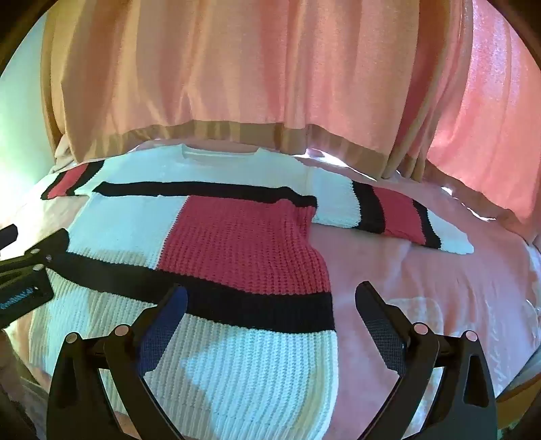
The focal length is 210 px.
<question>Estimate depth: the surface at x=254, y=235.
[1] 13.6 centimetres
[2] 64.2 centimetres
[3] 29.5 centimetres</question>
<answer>3</answer>
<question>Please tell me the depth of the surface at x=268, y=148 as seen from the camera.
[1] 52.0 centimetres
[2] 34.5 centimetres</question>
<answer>1</answer>
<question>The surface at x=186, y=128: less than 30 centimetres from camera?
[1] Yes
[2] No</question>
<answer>2</answer>
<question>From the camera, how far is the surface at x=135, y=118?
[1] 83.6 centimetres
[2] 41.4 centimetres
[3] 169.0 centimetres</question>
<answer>2</answer>
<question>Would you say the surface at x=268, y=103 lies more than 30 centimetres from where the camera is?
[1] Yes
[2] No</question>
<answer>1</answer>
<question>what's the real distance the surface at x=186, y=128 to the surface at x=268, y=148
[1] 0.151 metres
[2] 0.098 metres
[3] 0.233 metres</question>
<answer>3</answer>
